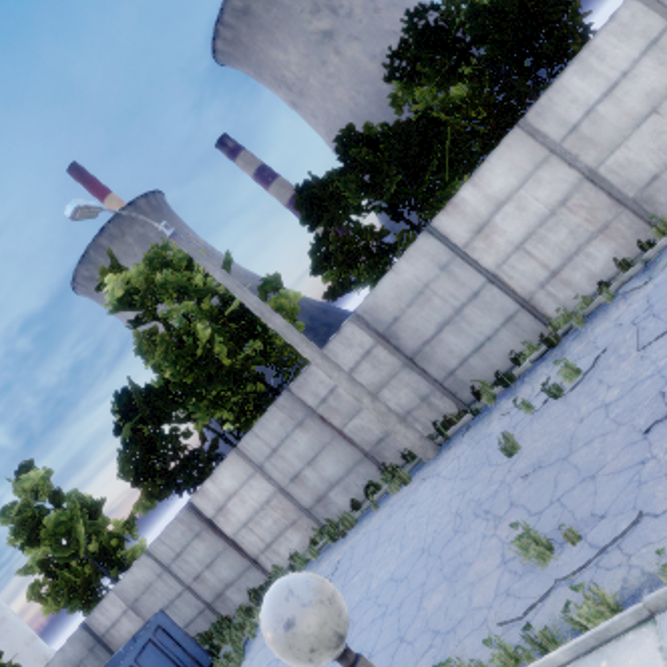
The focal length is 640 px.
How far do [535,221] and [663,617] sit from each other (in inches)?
400

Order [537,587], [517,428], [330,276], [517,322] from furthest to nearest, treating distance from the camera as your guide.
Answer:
[330,276] → [517,322] → [517,428] → [537,587]

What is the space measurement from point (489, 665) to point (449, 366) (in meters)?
9.35

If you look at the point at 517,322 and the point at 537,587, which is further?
the point at 517,322

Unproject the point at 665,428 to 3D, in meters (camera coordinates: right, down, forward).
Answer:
(3.99, 1.17, 8.78)

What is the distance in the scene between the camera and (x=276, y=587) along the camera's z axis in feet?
7.61

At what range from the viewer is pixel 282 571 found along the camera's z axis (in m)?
19.0

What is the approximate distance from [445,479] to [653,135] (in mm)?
8086

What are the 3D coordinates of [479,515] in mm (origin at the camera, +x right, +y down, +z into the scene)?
(2323, 3051, 11427)

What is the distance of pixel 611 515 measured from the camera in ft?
27.2

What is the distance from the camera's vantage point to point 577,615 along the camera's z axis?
22.8ft

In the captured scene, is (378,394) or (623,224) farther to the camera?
(378,394)

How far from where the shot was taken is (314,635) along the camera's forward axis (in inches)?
86.9

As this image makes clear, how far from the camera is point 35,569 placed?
2608cm

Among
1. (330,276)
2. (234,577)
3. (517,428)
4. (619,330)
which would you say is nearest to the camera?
(619,330)

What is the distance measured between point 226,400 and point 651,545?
541 inches

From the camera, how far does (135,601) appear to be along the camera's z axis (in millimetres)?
22587

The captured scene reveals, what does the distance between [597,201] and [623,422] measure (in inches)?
256

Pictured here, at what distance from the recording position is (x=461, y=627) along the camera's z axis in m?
9.09

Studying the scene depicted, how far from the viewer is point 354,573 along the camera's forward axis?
14554mm

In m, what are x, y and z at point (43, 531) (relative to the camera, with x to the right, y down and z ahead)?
(-12.21, 8.28, 25.29)

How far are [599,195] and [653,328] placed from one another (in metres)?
4.38
